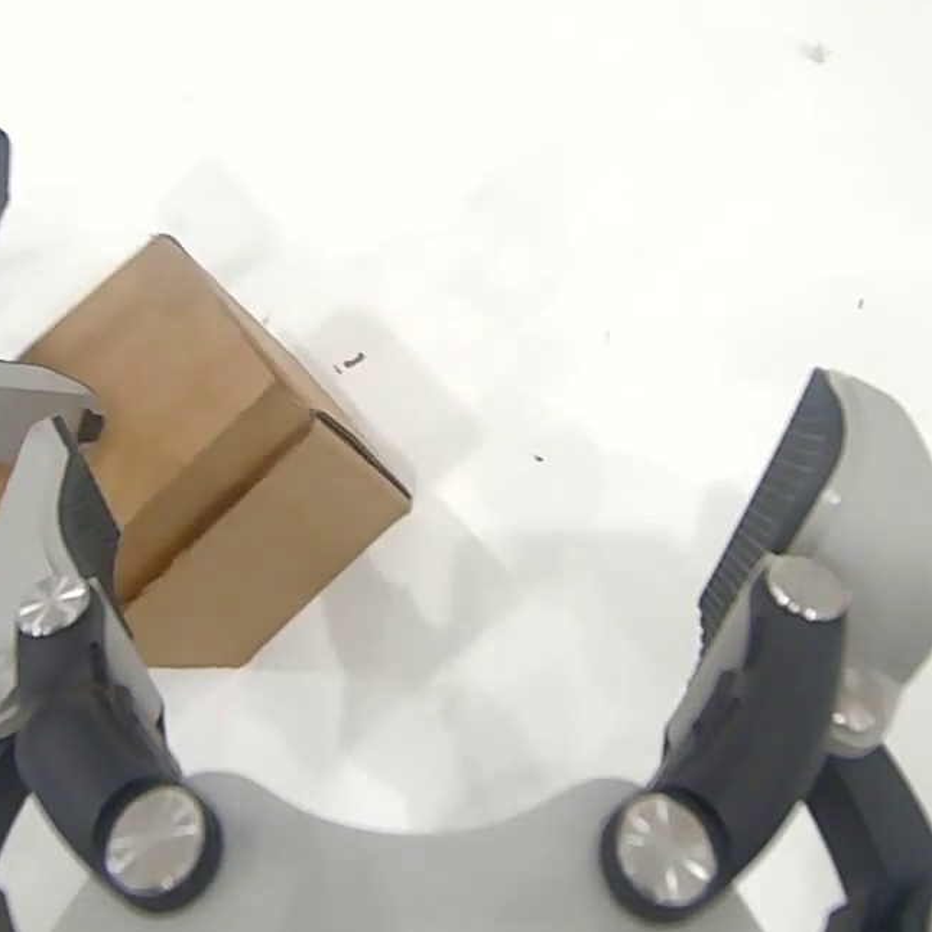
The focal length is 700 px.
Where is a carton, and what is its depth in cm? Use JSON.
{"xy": [205, 471], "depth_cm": 14.8}
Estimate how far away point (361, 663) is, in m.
0.21
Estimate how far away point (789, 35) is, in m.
0.27
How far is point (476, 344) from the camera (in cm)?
24.4
